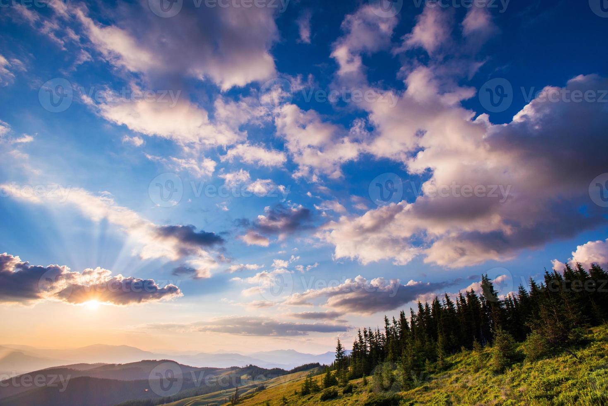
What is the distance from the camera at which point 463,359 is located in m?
50.8

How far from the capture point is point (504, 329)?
198ft

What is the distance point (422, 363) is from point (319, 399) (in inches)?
917

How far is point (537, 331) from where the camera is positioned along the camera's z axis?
38531 millimetres

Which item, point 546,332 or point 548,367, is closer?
point 548,367

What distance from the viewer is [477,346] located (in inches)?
1745

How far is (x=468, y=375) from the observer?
38.6 metres

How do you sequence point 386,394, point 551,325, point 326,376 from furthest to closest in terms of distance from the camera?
point 326,376
point 386,394
point 551,325

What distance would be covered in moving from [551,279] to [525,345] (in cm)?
3958

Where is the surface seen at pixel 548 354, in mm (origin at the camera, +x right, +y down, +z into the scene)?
(31038, 19228, 33875)

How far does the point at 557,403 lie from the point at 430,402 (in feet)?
48.3

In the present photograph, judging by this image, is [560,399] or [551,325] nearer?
[560,399]

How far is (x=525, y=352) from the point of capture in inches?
1387

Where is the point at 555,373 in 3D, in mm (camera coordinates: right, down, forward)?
(25731, 17444, 27297)

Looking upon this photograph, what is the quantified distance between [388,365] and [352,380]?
1877 centimetres

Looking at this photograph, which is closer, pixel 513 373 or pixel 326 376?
pixel 513 373

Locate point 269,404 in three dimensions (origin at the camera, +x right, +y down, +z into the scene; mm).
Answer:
(-9836, 57655, 76312)

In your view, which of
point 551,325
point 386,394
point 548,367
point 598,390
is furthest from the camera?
point 386,394

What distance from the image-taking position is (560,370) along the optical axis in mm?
27609

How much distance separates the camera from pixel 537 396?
886 inches

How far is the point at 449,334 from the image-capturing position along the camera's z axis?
222ft

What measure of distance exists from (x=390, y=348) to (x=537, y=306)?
124ft

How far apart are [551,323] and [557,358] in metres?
6.09
